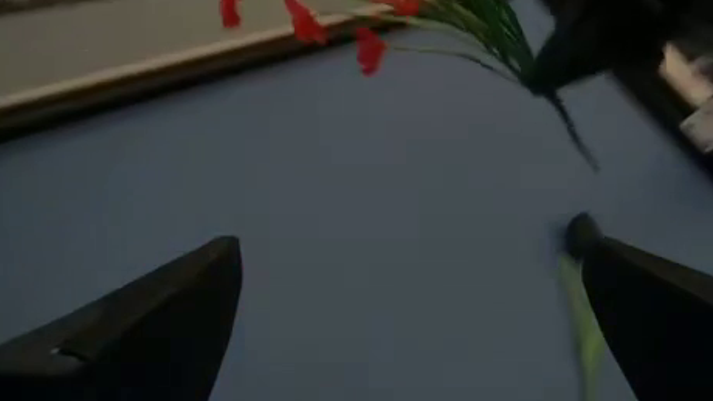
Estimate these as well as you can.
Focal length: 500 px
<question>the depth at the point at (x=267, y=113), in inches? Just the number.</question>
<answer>18.3</answer>
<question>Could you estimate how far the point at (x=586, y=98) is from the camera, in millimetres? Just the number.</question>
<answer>638</answer>
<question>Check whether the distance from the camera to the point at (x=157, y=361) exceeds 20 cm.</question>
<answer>no</answer>
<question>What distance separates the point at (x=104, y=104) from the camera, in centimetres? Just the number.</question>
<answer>40.8</answer>
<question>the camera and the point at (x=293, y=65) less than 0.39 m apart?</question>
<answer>no</answer>
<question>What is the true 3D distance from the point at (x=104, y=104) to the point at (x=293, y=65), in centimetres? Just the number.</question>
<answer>18.1</answer>
